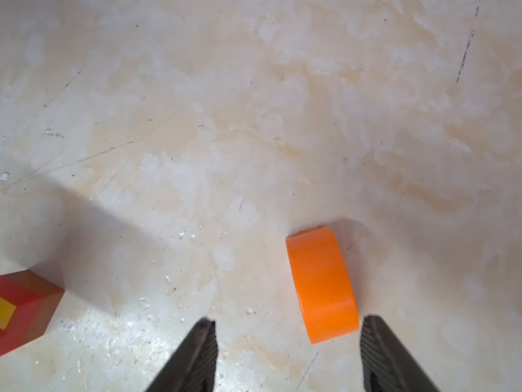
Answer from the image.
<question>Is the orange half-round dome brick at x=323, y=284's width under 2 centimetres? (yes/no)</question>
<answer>No.</answer>
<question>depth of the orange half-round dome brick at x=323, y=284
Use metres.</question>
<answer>The camera is 0.180 metres from the orange half-round dome brick at x=323, y=284.</answer>
